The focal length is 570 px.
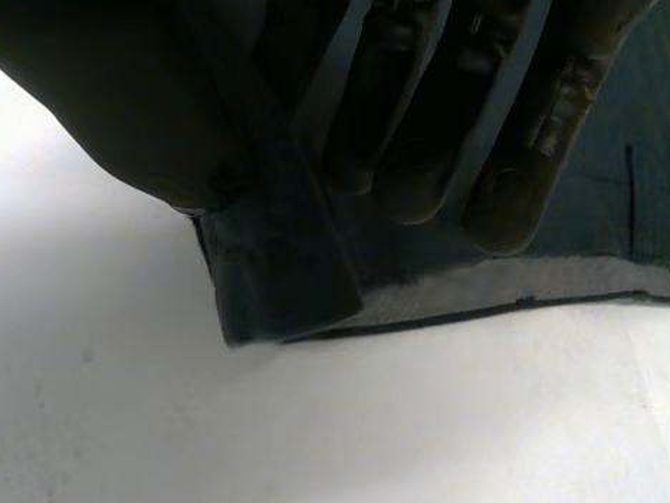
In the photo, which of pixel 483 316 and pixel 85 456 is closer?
pixel 85 456

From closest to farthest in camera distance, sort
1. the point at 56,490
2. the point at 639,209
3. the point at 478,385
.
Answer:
the point at 56,490 → the point at 478,385 → the point at 639,209

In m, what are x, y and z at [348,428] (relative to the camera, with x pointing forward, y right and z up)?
(0.198, 0.005, -0.061)

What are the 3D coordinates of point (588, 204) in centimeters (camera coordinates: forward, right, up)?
(27.6, 12.4, 2.3)

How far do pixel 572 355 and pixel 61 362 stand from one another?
0.665ft

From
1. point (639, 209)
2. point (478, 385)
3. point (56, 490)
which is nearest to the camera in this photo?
point (56, 490)

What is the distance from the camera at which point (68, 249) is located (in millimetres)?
175

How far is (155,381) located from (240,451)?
0.116 ft

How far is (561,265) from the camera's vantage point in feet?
0.836

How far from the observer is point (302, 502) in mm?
186

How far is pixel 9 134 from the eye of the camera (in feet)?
0.574

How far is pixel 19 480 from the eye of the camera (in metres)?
0.158

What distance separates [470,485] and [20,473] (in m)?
0.151

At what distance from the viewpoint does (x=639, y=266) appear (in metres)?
0.275

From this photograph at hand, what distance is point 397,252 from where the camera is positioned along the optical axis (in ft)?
0.717

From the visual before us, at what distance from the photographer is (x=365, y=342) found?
0.208 meters

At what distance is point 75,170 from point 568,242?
8.20 inches

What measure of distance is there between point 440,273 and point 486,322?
0.101ft

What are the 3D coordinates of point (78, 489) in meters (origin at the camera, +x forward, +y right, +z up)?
(0.163, -0.074, -0.069)

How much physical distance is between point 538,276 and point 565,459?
7.6cm

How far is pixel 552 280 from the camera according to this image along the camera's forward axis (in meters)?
0.250

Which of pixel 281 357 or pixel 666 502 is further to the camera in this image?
pixel 666 502

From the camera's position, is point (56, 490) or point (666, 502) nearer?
point (56, 490)
